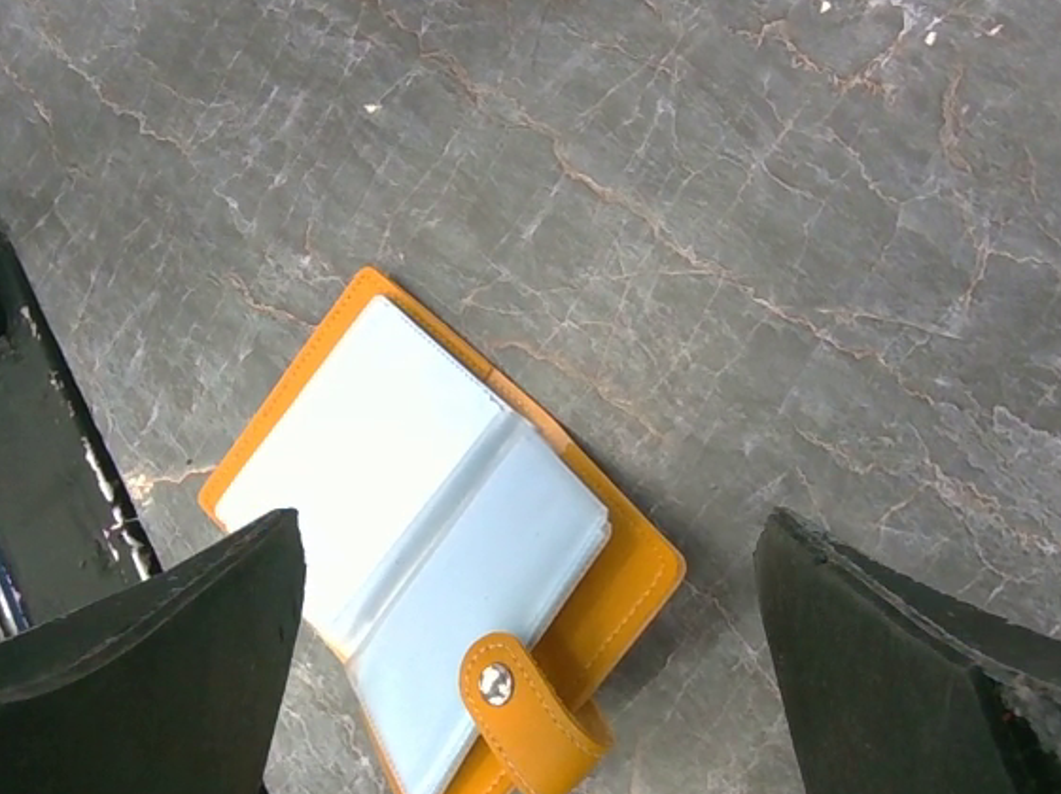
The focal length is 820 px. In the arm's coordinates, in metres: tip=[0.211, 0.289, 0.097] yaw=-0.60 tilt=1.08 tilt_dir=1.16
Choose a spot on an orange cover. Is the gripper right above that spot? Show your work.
Orange cover: at (638, 569)
Where the gripper would land: (592, 531)
Gap right in the picture ~ 0.008 m
Gap up in the picture ~ -0.009 m
Picture right, in the arm's axes = (cos(yaw), sin(yaw)) = (cos(-0.60), sin(-0.60)) = (0.825, -0.565)
Picture up, in the arm's axes = (-sin(yaw), cos(yaw)) = (0.565, 0.825)
Move = gap right * picture right + gap up * picture up = 0.008 * (0.825, -0.565) + (-0.009) * (0.565, 0.825) = (0.002, -0.012) m
Goal = tip + move = (0.211, 0.289) + (0.002, -0.012) = (0.213, 0.277) m
Length of the move = sqrt(0.002**2 + (-0.012)**2) = 0.012 m
Lined up (within 0.02 m)? 0.012 < 0.02, so yes
